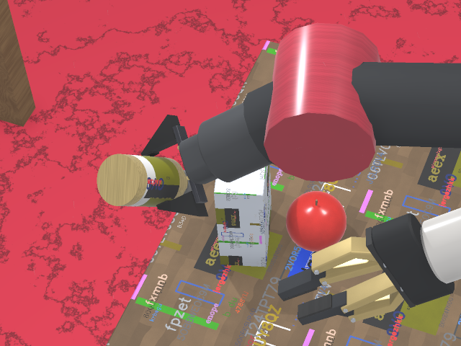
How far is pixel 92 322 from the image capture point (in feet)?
8.32

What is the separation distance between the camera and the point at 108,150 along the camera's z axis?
280.6 cm

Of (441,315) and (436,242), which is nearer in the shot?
(436,242)

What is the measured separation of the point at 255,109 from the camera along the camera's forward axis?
1256mm

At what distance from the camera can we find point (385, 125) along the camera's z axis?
1.21 meters

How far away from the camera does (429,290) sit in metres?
1.11

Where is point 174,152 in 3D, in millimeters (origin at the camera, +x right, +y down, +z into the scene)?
(-125, -46, 2794)

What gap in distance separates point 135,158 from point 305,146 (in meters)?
0.19

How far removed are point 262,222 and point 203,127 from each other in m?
0.28

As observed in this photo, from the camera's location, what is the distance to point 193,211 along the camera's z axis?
1.32m

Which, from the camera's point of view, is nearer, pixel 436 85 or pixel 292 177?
pixel 436 85

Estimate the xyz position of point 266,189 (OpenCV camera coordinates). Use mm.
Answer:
(46, 21, 1570)

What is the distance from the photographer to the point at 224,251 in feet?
5.28

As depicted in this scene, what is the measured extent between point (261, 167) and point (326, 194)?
1.107 ft

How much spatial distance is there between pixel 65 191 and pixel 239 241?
1.21 metres

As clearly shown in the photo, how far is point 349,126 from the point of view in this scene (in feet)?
3.92

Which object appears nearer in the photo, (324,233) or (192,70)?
(324,233)
